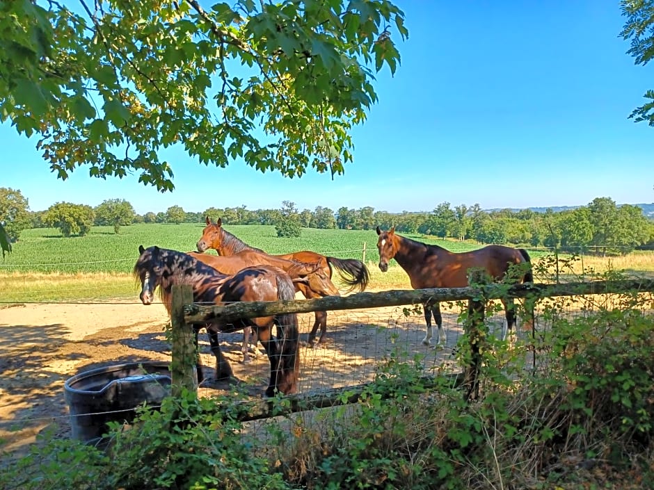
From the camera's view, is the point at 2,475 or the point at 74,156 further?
the point at 74,156

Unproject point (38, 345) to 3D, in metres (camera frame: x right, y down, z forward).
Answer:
(-5.06, 1.77, 7.00)

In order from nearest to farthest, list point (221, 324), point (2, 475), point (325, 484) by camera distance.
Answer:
point (2, 475) → point (325, 484) → point (221, 324)

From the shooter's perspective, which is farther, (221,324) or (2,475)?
(221,324)

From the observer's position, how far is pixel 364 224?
151 ft

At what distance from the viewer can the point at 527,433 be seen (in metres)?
2.65

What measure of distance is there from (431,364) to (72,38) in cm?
497

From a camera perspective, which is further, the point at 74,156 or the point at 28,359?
the point at 28,359

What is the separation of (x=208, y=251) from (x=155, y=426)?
26261mm

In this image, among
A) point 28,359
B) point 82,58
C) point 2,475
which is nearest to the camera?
point 2,475

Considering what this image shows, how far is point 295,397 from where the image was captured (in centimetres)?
279

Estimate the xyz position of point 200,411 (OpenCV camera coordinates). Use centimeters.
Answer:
(-73, 96, 229)

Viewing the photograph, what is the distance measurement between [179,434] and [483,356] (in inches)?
79.7

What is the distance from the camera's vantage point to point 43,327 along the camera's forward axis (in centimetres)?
842

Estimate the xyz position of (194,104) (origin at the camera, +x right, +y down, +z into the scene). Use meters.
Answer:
(-1.65, -1.75, 4.96)

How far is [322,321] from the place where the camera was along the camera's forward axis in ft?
23.2

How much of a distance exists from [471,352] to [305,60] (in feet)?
7.79

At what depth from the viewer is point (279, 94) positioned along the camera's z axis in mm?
4688

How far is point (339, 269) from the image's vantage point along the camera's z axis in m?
8.03

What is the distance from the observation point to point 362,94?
2932mm

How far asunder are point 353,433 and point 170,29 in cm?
328

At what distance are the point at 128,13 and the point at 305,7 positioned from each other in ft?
8.79

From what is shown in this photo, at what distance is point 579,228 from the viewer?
11.5 metres
